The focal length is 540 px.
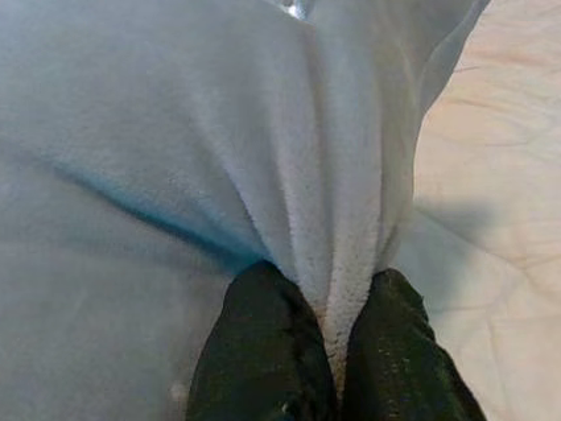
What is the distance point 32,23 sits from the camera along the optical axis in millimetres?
113

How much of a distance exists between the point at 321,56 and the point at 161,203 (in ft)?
0.149

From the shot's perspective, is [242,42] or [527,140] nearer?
[242,42]

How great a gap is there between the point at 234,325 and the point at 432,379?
1.06 inches

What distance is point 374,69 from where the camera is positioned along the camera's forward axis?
0.119 meters

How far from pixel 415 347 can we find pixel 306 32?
0.246 feet

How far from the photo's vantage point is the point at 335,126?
3.98 inches

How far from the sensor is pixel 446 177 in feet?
1.313

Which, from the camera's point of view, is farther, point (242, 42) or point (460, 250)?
point (460, 250)

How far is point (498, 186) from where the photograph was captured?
0.383 meters

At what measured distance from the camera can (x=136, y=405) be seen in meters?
0.081

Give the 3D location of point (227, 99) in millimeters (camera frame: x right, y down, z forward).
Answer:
(-10, -21, 102)

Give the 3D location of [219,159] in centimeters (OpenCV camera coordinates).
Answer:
(-1.1, -0.9, 9.7)

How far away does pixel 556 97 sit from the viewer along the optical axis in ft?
1.505

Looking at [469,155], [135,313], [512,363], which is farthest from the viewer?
[469,155]

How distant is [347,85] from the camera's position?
0.108 metres

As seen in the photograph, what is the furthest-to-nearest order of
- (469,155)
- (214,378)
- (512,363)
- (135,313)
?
(469,155) > (512,363) > (135,313) > (214,378)

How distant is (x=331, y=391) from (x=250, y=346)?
12 millimetres

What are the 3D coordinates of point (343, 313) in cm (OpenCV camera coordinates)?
(0.9, 1.5, 8.0)

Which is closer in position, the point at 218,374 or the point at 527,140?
the point at 218,374

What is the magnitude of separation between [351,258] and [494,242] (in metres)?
0.285

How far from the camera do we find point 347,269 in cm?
8.5

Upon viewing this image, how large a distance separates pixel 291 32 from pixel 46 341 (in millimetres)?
78
